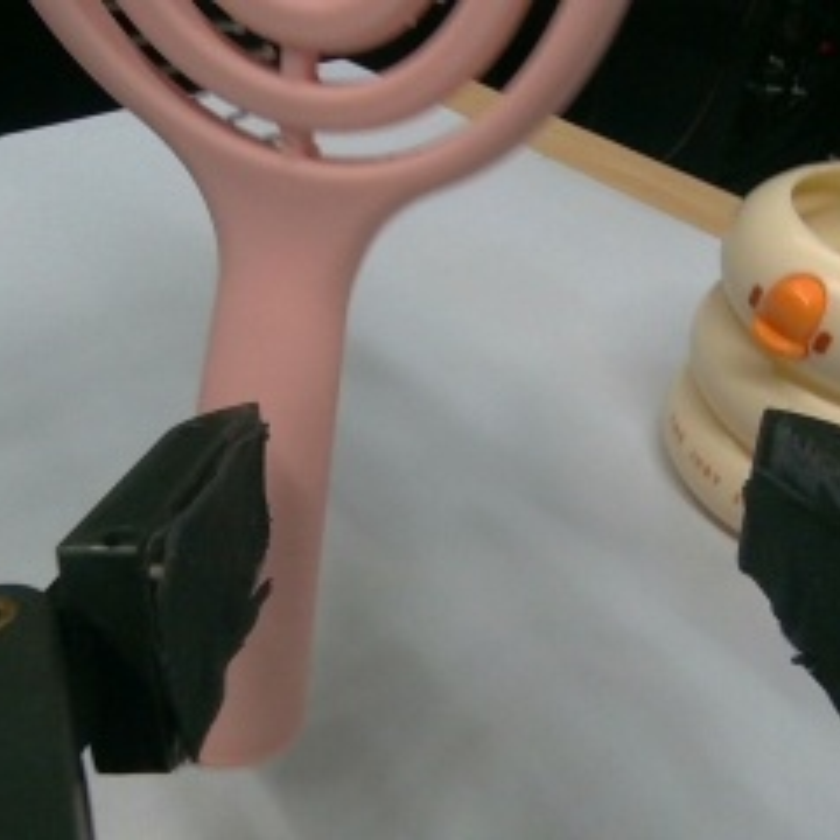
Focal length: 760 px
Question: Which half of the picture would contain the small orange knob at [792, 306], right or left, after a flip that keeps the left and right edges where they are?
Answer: right

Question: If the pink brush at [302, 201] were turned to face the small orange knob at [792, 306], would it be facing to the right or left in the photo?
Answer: right

